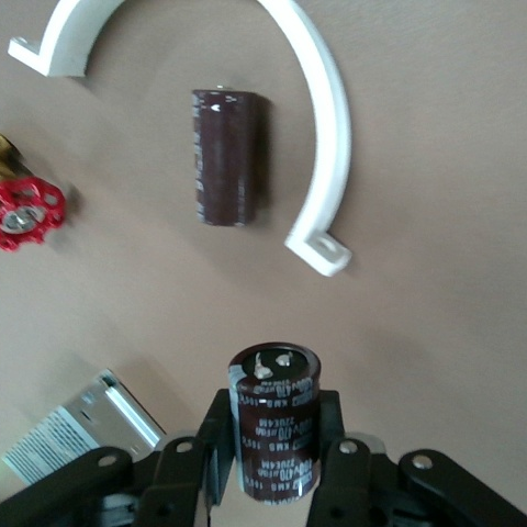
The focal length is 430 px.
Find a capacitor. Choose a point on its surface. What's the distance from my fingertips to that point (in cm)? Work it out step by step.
Where the fingertips would meet: pixel (276, 429), depth ≈ 16.4 cm
Capacitor: pixel (275, 413), depth ≈ 12.7 cm
Forward = object depth - fingertip depth = 12.7 - 16.4 = -3.7 cm
Right of the fingertips ≈ 0.2 cm
Down from the fingertips ≈ -1.9 cm
Straight-line distance = sqrt(forward^2 + right^2 + down^2) = sqrt((-3.7)^2 + 0.2^2 + (-1.9)^2) = 4.2 cm
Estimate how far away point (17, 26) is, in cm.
23.5
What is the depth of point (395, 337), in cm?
22.9
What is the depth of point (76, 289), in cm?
29.3
